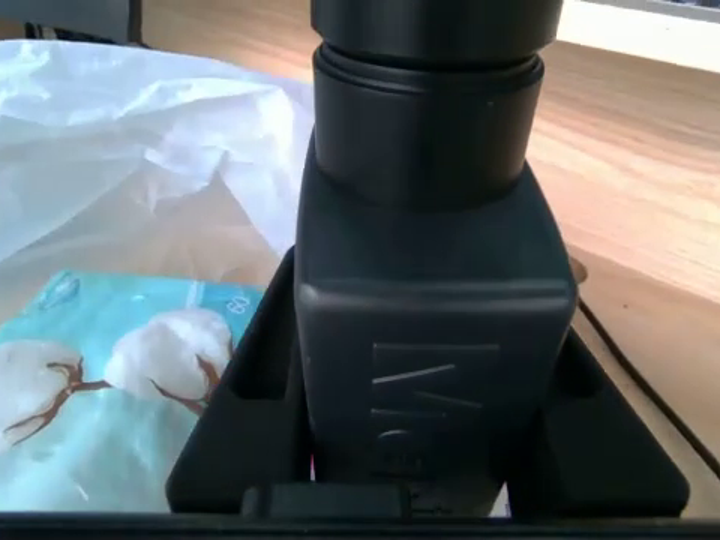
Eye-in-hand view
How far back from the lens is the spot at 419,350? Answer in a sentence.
It's 6 centimetres away.
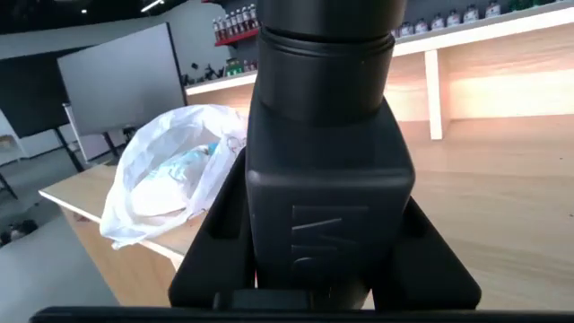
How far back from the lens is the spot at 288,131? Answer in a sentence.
It's 7 centimetres away.
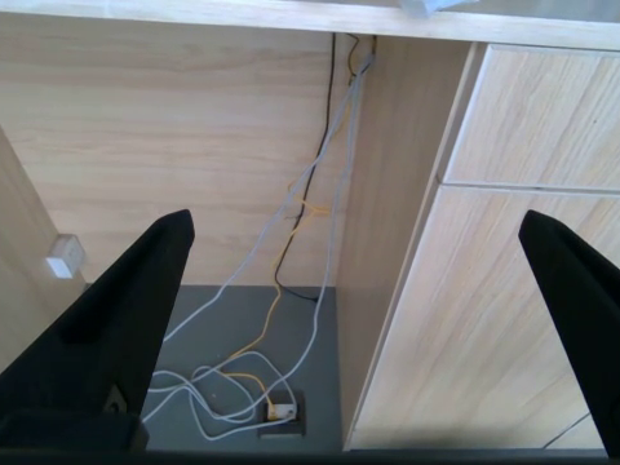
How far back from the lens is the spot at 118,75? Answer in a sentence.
It's 81 centimetres away.
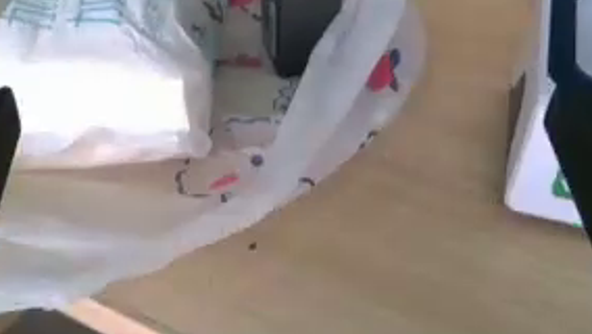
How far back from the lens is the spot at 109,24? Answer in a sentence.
It's 27 centimetres away.
